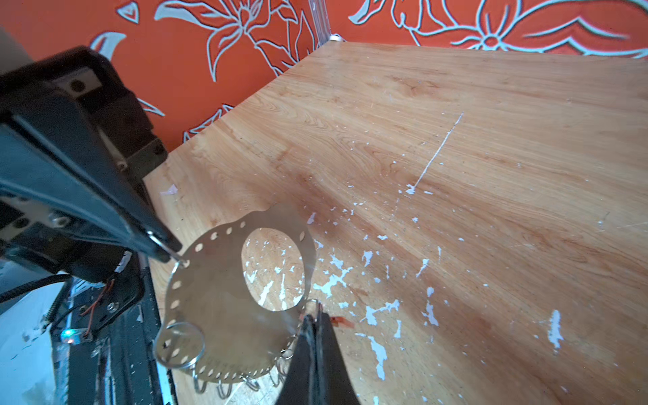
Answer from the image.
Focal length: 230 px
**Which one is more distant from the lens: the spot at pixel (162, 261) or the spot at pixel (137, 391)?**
Checking the spot at pixel (162, 261) against the spot at pixel (137, 391), the farther from the camera turns out to be the spot at pixel (137, 391).

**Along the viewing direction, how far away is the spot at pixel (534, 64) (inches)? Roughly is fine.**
The spot at pixel (534, 64) is at a depth of 15 inches.

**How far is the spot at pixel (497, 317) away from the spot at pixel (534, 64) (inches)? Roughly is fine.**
A straight line from the spot at pixel (497, 317) to the spot at pixel (534, 64) would be 16 inches long.

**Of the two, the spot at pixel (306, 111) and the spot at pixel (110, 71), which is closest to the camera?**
Of the spot at pixel (306, 111) and the spot at pixel (110, 71), nearest the camera position is the spot at pixel (110, 71).

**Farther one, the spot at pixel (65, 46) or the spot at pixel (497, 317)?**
Of the spot at pixel (65, 46) and the spot at pixel (497, 317), the one sitting further away is the spot at pixel (65, 46).

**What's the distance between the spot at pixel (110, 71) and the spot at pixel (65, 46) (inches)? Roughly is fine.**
In the real scene, the spot at pixel (110, 71) and the spot at pixel (65, 46) are separated by 22 inches, point to point.

